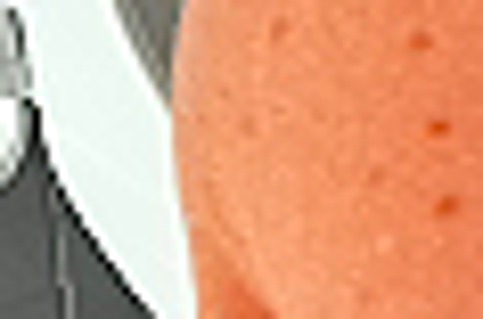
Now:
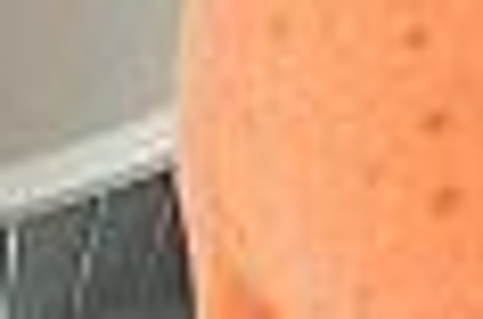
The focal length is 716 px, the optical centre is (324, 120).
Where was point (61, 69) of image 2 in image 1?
out of view
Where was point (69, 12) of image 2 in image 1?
out of view
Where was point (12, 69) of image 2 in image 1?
out of view
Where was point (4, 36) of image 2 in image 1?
out of view
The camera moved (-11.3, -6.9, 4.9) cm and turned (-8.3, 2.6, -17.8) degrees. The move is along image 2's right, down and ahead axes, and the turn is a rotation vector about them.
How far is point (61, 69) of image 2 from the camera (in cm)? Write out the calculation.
Match in image 1: out of view, so can't triangulate
Depth by eye ≈ 23.4 cm
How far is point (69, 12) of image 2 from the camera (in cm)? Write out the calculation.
Match in image 1: out of view, so can't triangulate
Depth by eye ≈ 22.7 cm
